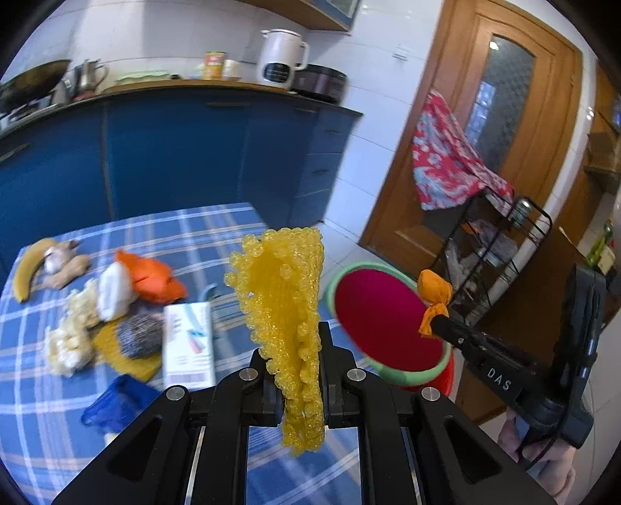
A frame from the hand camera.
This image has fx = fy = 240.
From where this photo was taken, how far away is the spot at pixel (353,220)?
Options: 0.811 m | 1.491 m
1.491 m
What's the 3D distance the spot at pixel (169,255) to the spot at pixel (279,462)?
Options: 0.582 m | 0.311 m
0.311 m
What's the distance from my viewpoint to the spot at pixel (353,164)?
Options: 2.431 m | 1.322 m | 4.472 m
1.322 m
